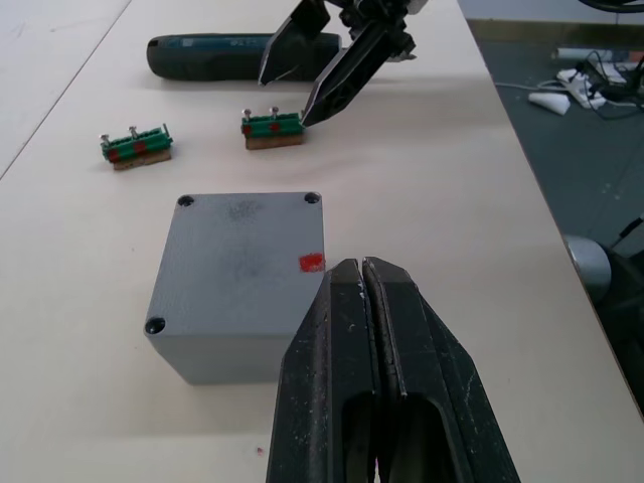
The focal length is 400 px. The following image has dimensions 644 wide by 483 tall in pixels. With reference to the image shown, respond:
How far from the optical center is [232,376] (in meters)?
0.19

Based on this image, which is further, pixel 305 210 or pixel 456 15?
pixel 456 15

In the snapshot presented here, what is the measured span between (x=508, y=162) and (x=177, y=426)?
0.941 feet

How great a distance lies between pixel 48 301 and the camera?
232mm

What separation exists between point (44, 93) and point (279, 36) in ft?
0.75

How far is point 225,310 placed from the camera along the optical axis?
161 mm

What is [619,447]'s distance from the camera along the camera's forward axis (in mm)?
184

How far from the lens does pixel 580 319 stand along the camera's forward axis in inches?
8.88

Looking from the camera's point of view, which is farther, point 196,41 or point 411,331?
point 196,41

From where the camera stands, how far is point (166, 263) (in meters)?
0.18

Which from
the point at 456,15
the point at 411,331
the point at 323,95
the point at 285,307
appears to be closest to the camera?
the point at 411,331

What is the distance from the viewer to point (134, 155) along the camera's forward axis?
290 mm

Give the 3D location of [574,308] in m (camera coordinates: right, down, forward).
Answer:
(0.148, 0.040, 0.230)

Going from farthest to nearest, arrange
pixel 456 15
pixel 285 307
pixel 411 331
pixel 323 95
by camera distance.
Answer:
pixel 456 15, pixel 323 95, pixel 285 307, pixel 411 331

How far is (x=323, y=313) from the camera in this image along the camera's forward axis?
2.82 inches

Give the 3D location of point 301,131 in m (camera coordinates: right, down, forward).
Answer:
(-0.016, -0.083, 0.304)

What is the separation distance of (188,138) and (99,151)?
0.07 metres

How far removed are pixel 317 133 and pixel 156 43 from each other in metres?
0.17

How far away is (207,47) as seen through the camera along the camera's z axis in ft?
1.11

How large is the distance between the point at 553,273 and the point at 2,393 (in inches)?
12.43

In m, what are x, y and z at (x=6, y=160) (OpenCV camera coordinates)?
(-0.246, -0.062, 0.305)

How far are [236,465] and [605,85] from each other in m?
1.60

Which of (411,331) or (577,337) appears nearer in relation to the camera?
(411,331)
